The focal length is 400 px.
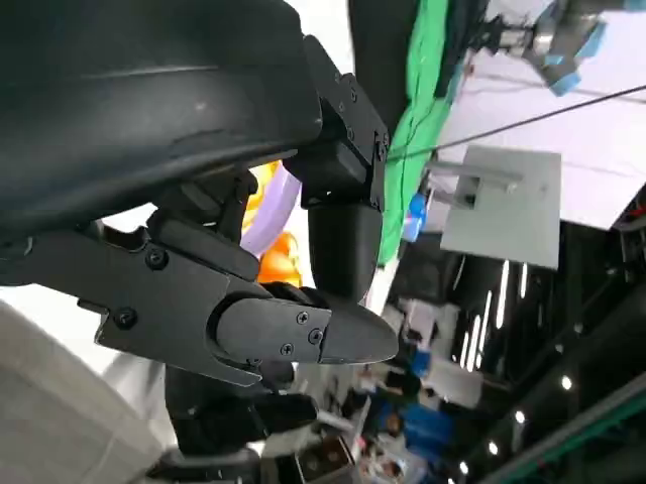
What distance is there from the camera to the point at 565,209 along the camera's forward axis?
6.438 ft

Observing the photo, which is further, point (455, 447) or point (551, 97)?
point (455, 447)

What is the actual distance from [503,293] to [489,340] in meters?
0.652

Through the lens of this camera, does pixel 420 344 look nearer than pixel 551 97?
No

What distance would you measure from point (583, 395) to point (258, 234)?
12.453 feet

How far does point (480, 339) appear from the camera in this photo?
512.3 centimetres

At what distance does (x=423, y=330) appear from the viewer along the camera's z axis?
17.588 feet

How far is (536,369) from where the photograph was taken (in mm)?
4116

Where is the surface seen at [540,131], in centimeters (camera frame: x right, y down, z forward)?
(93.9, -49.8, 174.5)

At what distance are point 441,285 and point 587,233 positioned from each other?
2.790m

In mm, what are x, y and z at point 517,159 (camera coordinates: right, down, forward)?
(664, -296, 1391)

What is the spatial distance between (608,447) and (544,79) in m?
2.898

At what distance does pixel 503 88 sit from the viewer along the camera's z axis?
1.687m

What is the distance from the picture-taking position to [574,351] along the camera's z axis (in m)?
3.359

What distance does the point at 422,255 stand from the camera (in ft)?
6.338

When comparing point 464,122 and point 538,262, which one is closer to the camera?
point 538,262

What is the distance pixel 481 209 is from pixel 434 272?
704 mm

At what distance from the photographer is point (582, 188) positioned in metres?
1.851

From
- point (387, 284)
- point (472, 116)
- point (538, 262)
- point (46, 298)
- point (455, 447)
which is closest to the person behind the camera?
point (46, 298)

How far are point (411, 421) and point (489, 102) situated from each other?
4.526 metres

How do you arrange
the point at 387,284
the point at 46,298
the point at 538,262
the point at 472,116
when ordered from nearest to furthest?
the point at 46,298 → the point at 538,262 → the point at 387,284 → the point at 472,116

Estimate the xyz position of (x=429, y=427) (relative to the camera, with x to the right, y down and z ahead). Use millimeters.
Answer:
(1311, 2391, 5125)

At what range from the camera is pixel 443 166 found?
134.6 centimetres
